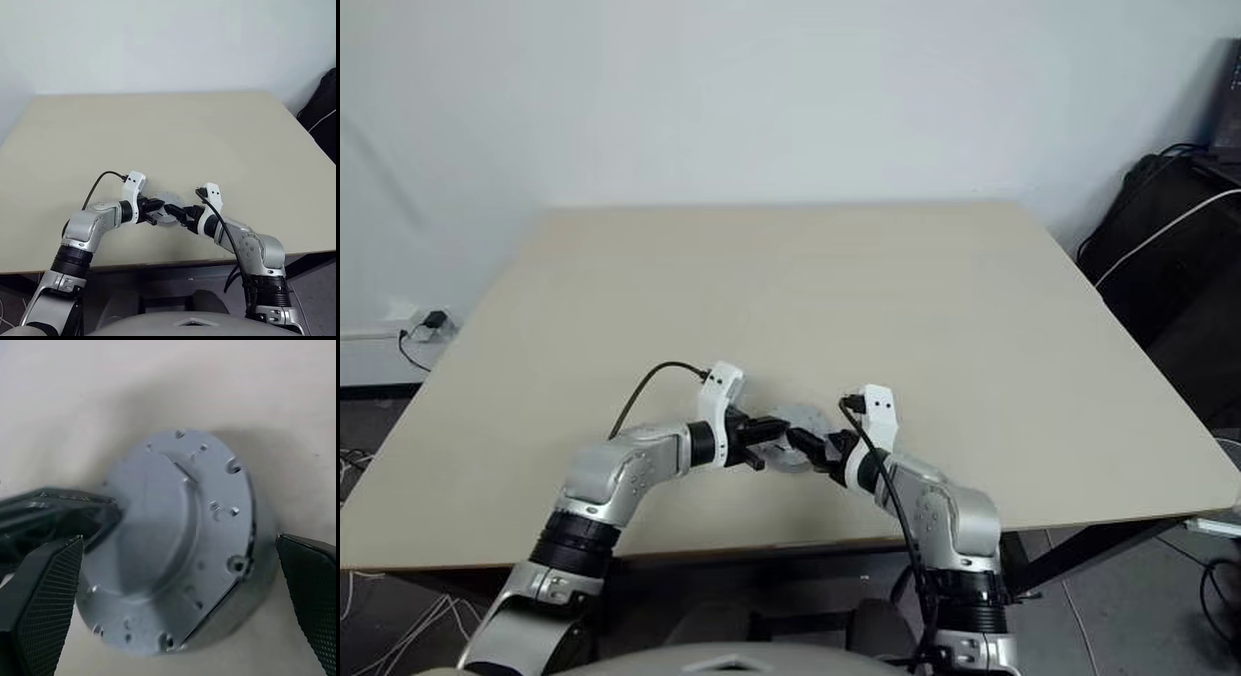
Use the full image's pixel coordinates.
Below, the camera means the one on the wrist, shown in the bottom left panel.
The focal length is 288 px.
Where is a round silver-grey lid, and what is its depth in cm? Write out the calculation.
Position in the image: (171, 536)
Edge pixels: (166, 652), (198, 431)
Size in the image = sqrt((198 - 166)^2 + (652 - 431)^2) = 223 px
Actual size: about 8.2 cm
Depth = focal length * actual size / size in the image = 288 * 8.2 / 223 = 10.6 cm
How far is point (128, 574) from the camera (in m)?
0.11
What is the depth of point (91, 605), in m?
0.12
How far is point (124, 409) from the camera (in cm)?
20.8
